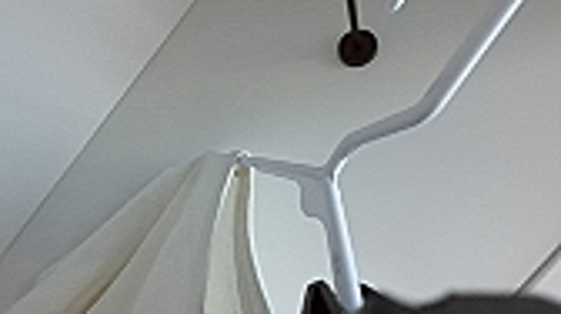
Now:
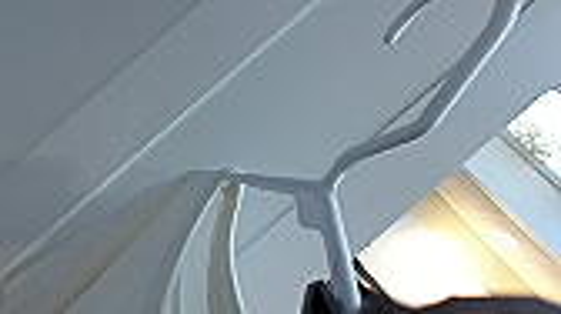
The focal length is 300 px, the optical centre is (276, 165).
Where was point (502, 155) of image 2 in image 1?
out of view
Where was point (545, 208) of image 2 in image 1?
out of view
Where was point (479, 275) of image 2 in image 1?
out of view
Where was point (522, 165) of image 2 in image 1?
out of view
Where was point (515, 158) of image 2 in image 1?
out of view
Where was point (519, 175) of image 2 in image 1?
out of view
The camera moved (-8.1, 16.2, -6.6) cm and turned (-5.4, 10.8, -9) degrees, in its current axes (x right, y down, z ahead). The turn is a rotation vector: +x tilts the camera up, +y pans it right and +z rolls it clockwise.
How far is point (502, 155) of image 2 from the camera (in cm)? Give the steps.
In image 1: out of view, so can't triangulate
Depth ≈ 220.8 cm
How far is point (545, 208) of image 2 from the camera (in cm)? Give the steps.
In image 1: out of view, so can't triangulate
Depth ≈ 212.5 cm
